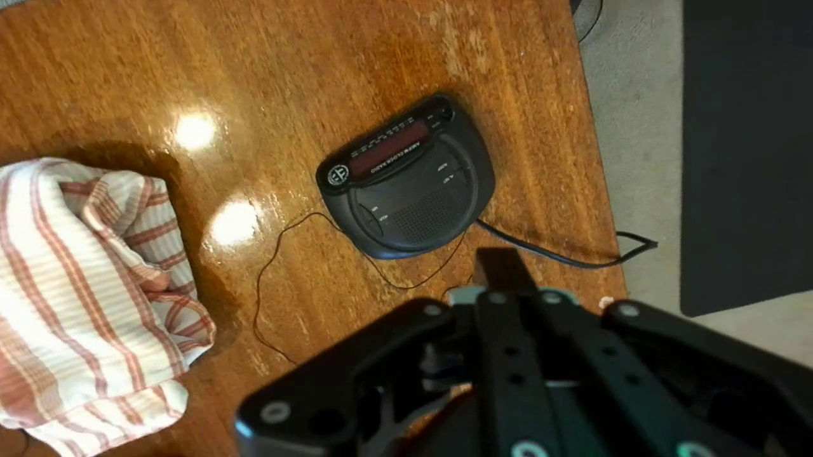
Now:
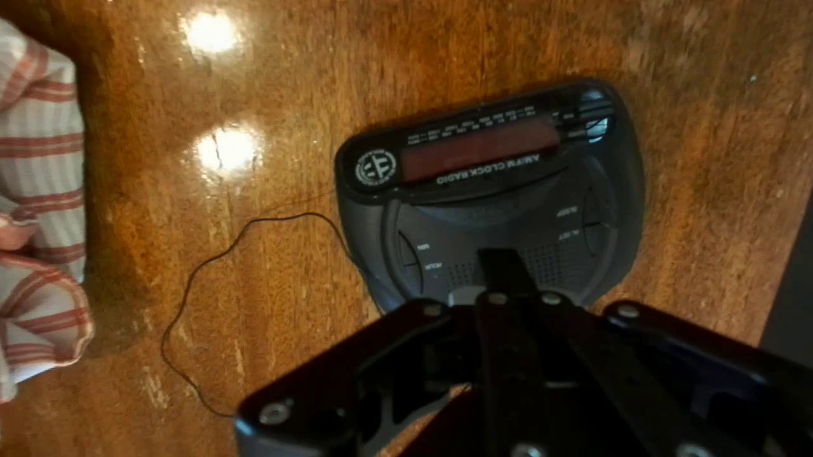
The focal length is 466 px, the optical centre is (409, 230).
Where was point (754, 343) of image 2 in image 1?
[606, 200]
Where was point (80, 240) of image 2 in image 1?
[191, 278]
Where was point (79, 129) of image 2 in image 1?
[174, 216]
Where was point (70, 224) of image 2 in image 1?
[184, 270]
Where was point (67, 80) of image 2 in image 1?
[163, 190]
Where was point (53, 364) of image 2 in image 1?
[202, 349]
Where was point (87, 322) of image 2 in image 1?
[211, 322]
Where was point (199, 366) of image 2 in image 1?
[280, 338]
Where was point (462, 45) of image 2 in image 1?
[359, 96]
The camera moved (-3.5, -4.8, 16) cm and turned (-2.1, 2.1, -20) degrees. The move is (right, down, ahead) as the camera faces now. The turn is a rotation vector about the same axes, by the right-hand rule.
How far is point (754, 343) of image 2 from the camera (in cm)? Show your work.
In image 1: (606, 200)
Lens distortion: small
With the camera's turn undone = (606, 200) rotated by (2.1, -2.1, 20) degrees = (588, 249)
Parallax in x = 588 - 754 = -166 px
Pixels from centre = 588 - 409 = 179 px
Depth = (focal length * move right - pixels from centre * move ahead) / parallax = (466 * (-3.5) - 179 * 16) / (-166) = (-1631 - 2864) / (-166) = -4495 / (-166) = 27.1 cm
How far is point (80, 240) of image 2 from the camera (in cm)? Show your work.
In image 1: (191, 278)
Lens distortion: small
With the camera's turn undone = (191, 278) rotated by (2.1, -2.1, 20) degrees = (170, 180)
Parallax in x = 170 - 80 = 90 px
Pixels from centre = 170 - 409 = -239 px
Depth = (focal length * move right - pixels from centre * move ahead) / parallax = (466 * (-3.5) - (-239) * 16) / 90 = (-1631 - (-3824)) / 90 = 2193 / 90 = 24.4 cm
